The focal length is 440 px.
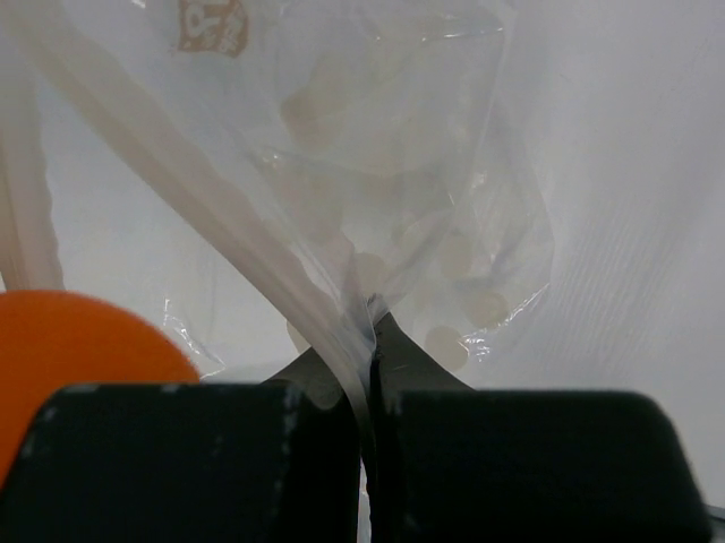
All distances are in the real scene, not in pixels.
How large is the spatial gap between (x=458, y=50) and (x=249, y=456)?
1.045ft

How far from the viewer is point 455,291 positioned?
1.135 ft

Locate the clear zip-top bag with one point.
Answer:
(374,147)

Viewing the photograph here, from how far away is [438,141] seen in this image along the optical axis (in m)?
0.322

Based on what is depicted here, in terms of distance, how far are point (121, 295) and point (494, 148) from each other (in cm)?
31.8

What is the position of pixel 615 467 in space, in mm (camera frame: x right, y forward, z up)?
(17, 29, -14)

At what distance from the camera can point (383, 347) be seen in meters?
0.100

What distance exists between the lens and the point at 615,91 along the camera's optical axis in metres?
0.285

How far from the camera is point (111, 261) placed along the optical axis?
14.16 inches

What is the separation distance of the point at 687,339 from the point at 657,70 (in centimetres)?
20.0

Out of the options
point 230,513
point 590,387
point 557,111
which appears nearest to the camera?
point 230,513

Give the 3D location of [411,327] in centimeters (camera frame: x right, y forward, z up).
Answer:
(4.0, 35.0, -5.1)

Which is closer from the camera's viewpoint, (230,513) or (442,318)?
(230,513)

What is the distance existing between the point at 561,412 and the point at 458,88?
312 mm

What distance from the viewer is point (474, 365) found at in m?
0.360

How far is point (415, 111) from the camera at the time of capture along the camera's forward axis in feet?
1.042

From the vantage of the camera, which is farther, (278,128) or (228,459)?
(278,128)

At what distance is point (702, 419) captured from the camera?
34.6cm
